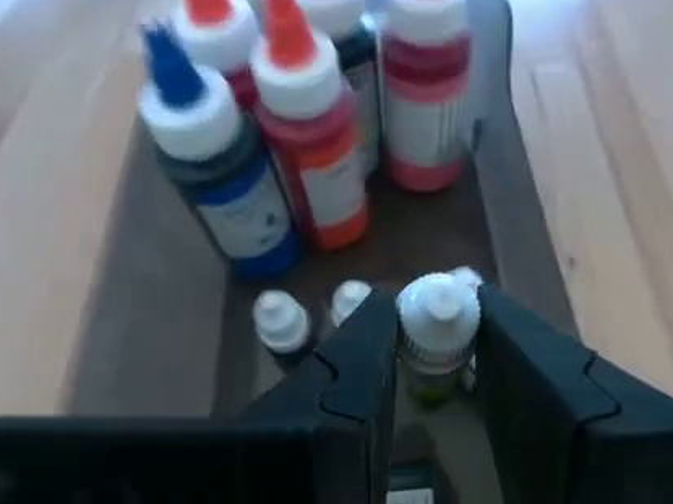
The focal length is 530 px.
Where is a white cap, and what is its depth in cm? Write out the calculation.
Location: (193, 132)
Opposite edges: (151, 132), (232, 99)
Apparent size = sqrt((232 - 151)^2 + (132 - 99)^2) = 87 px
True size ≈ 2.6 cm
Distance from the camera = focal length * true size / apparent size = 530 * 2.6 / 87 = 15.8 cm
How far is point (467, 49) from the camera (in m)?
0.20
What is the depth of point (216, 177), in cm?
17.0
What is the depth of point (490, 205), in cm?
25.3
